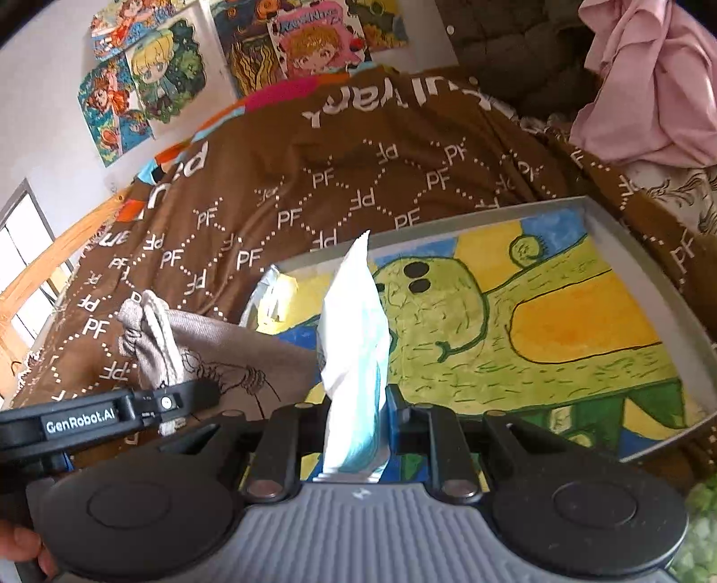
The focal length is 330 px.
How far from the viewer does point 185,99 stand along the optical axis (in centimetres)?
75.6

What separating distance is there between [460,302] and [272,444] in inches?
8.99

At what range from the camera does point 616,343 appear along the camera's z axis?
0.184m

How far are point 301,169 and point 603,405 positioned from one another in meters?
0.440

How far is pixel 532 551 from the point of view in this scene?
3.6 centimetres

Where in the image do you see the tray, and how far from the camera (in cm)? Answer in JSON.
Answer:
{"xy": [629, 262], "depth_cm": 20.8}

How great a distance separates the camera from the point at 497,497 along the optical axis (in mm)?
51

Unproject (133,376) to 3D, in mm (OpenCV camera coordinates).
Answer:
(-254, 72, 298)

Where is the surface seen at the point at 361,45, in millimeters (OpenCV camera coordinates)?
(-4, -744, 714)

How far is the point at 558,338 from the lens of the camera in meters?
0.211

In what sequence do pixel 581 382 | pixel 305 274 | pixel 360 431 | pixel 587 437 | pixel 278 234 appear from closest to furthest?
pixel 360 431
pixel 587 437
pixel 581 382
pixel 305 274
pixel 278 234

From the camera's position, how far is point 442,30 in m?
0.686

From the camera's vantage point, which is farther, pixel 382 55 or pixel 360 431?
pixel 382 55

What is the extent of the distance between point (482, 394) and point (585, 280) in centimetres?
14.0

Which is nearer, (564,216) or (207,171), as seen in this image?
(564,216)

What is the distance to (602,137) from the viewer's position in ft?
0.890

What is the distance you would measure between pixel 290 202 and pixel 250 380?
30.1cm

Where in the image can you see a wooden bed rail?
(54, 251)

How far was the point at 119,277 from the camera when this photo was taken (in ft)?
1.321
